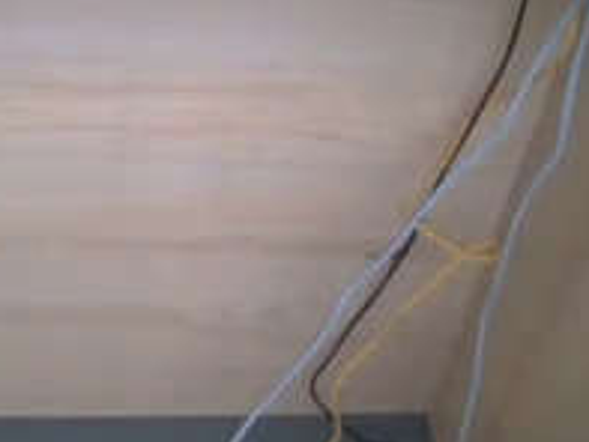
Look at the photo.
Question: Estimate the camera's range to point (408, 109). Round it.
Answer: 104cm

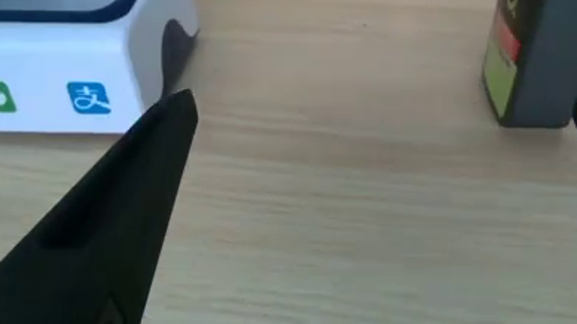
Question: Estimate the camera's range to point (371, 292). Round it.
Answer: 21cm

